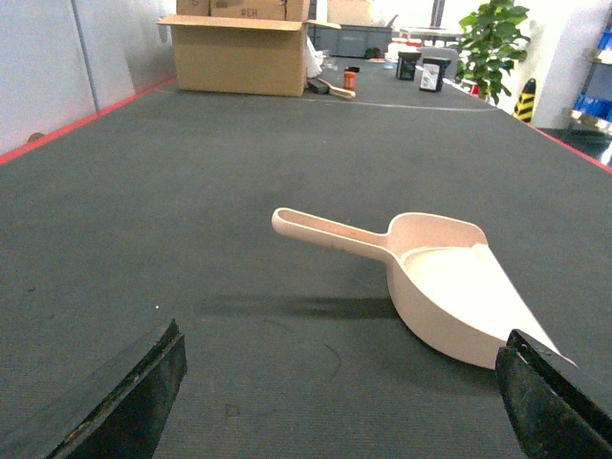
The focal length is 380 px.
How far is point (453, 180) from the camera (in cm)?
79.4
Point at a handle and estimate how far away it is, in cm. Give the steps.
Pixel: (298, 225)
Opposite edges: (273, 218), (386, 250)
Size in the image = √((386 - 273)² + (250 - 218)²) = 117 px
Physical size ≈ 11.8 cm
Depth = focal length · physical size / size in the image = 380 · 11.8 / 117 = 38.3 cm
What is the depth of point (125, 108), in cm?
116.3
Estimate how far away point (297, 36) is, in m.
1.324
